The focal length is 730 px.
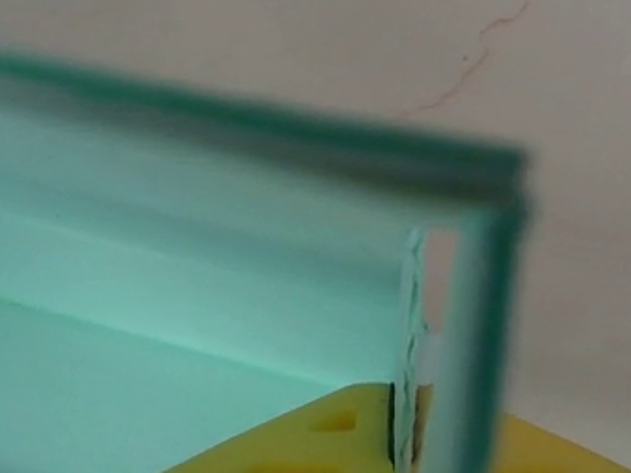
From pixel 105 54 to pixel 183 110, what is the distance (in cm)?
2.9

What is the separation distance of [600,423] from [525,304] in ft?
0.112

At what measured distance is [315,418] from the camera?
0.083 metres

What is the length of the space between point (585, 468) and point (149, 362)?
159 mm

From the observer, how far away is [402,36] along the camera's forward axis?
20.7cm

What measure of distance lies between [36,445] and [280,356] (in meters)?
0.066

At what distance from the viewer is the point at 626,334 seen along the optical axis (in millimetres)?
184

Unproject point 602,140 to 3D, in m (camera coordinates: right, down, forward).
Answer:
(0.080, -0.026, 0.195)

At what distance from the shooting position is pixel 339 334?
0.670 ft

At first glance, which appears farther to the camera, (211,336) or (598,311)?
(211,336)

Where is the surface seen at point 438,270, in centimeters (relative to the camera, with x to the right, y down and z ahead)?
(3.4, 0.9, 19.9)

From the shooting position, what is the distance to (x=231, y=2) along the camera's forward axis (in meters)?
0.215

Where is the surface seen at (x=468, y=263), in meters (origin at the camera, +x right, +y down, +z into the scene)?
(0.042, 0.007, 0.200)

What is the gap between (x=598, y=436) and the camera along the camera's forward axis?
0.180 m

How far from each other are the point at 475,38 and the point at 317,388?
4.29 inches

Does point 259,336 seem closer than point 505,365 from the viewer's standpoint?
No

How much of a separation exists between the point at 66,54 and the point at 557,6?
0.145 m

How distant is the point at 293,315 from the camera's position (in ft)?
0.678

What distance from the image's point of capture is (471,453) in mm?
74

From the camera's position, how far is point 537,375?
0.184 m
